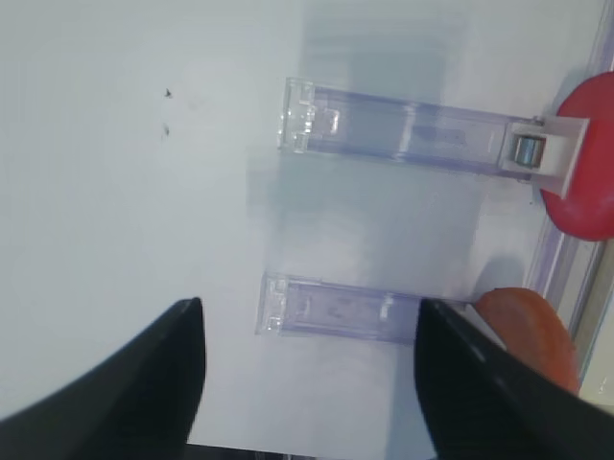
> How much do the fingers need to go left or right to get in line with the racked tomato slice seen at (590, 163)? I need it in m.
0.130 metres right
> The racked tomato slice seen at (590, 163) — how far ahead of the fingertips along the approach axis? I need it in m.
Approximately 0.107 metres
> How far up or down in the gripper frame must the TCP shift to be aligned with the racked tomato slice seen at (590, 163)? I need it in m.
0.010 metres up
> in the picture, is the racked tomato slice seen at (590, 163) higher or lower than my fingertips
Higher
